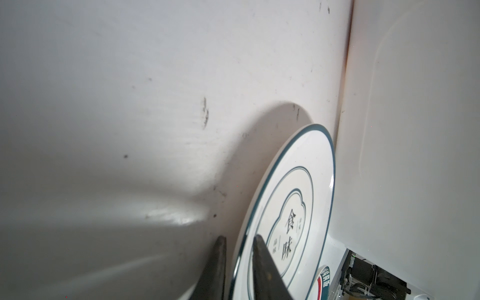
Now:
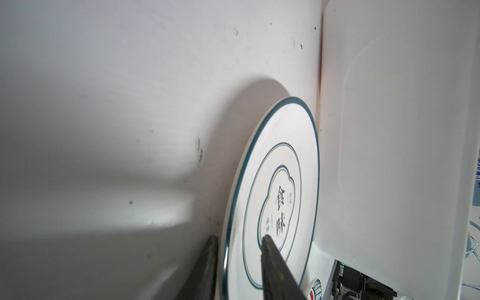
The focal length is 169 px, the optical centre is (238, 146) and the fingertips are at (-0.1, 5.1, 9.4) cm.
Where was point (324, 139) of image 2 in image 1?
[347, 121]
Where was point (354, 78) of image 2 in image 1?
[388, 50]
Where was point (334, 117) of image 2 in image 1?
[360, 96]
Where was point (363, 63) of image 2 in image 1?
[400, 33]
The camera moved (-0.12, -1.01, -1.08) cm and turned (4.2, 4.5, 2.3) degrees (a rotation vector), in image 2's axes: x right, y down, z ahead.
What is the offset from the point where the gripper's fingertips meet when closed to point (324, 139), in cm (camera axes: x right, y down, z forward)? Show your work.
In image 1: (347, 121)
Lens distortion: small
Without the rotation = (347, 121) rotated by (-4.2, -4.5, -2.3) degrees = (327, 131)
Disparity in y = 131 − 139 = -8 px, too small to triangulate
Depth ≈ 25.6 cm
Right of the camera = (x − centre x) × depth ÷ focal length = (324 − 238) × 25.6 ÷ 169 = 13.0 cm
Down from the camera = (y − centre y) × depth ÷ focal length = (139 − 146) × 25.6 ÷ 169 = -1.1 cm
From the fingertips = (right, down, depth) − fingertips = (13.0, -1.1, 25.6) − (-0.1, 5.1, 9.4) = (13.1, -6.2, 16.2) cm
Is that point where the fingertips would close? no
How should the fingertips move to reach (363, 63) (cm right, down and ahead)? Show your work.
In image 1: (400, 33)
Lens distortion: small
Without the rotation = (400, 33) rotated by (-4.2, -4.5, -2.3) degrees = (366, 51)
Disparity in y = 51 − 63 = -12 px
Pixels from centre = 51 − 146 = -95 px
Depth = (focal length × move down − pixels from centre × move ahead) ÷ disparity = (169 × (-1.01) − (-95) × (-1.08)) ÷ (-12) = (-170.69 − 102.6) ÷ (-12) = -273.29 ÷ (-12) = 22.8 cm
Right of the camera ≈ 16.8 cm
Down from the camera ≈ -10.4 cm
From the fingertips = (right, down, depth) − fingertips = (16.8, -10.4, 22.8) − (-0.1, 5.1, 9.4) = (16.9, -15.5, 13.4) cm
Is that point where the fingertips would close? no
